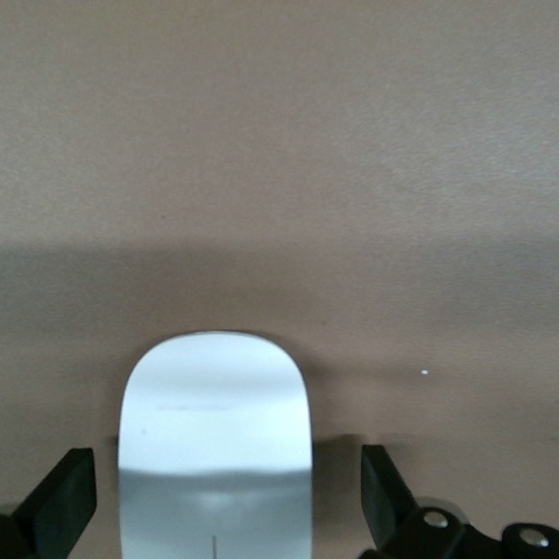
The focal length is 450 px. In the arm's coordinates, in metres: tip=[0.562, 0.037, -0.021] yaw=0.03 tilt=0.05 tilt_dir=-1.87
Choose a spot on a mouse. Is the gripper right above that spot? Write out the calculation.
Mouse: at (217, 454)
Going straight down, the gripper lands at: (230, 455)
Error right in the image ≈ -0.002 m
Error up in the image ≈ 0.016 m
Image right, in the arm's axes = (cos(yaw), sin(yaw)) = (cos(0.03), sin(0.03)) = (1.000, 0.030)
Image up, in the arm's axes = (-sin(yaw), cos(yaw)) = (-0.030, 1.000)
Move = error right * image right + error up * image up = -0.002 * (1.000, 0.030) + 0.016 * (-0.030, 1.000) = (-0.002, 0.016) m
New position = tip + move = (0.562, 0.037) + (-0.002, 0.016) = (0.560, 0.053) m
Distance to move = sqrt((-0.002)^2 + 0.016^2) = 0.016 m
Lined up (within 0.02 m)? 0.016 < 0.02, so yes
